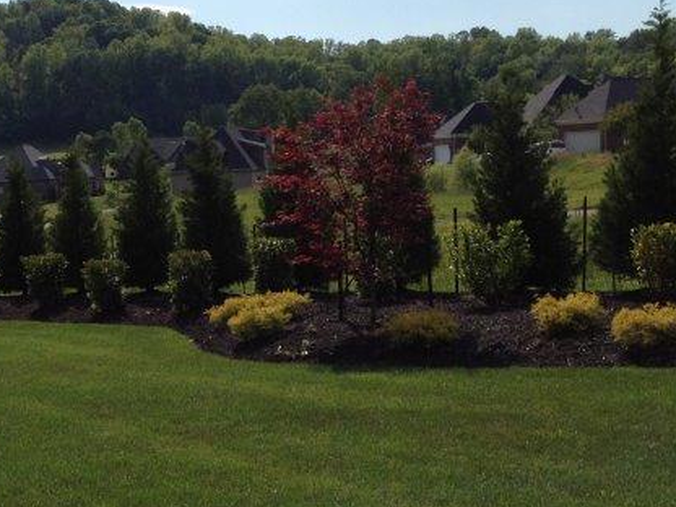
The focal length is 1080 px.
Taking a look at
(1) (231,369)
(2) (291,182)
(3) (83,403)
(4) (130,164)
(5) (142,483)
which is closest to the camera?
(5) (142,483)

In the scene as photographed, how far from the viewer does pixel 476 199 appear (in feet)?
57.2

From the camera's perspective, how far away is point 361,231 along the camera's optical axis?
1590 centimetres

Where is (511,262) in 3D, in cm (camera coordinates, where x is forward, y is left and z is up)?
(1542, -237, -14)

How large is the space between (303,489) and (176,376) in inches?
205

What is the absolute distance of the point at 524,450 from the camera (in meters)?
8.74

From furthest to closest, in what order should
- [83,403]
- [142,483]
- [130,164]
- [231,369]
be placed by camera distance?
[130,164] → [231,369] → [83,403] → [142,483]

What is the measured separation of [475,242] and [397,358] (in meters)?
3.17

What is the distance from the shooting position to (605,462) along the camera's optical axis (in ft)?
27.3

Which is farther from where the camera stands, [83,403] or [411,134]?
[411,134]

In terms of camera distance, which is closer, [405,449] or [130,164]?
[405,449]

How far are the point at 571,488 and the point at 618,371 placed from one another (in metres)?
4.10

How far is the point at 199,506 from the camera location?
746 centimetres

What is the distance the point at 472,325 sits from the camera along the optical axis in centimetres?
1419

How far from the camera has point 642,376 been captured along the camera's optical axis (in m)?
11.3

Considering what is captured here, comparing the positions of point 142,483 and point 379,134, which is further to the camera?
point 379,134

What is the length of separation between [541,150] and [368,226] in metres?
3.48

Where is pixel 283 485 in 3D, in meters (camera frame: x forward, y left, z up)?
(7.93, 0.41, -1.72)

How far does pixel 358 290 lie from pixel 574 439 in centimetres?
1026

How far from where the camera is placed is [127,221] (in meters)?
22.7

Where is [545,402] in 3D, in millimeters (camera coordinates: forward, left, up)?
(10333, -1915, -1401)

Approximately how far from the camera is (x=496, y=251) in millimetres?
15551

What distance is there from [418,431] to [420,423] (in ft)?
0.93
